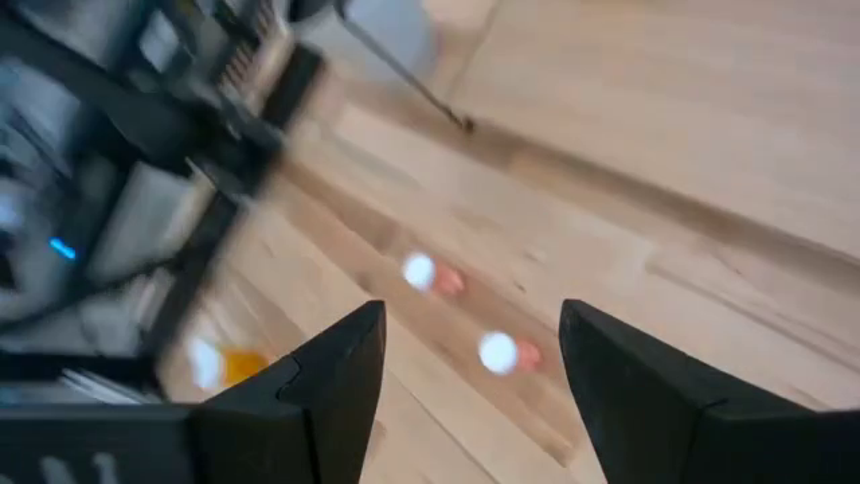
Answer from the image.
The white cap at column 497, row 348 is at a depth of 30 cm.
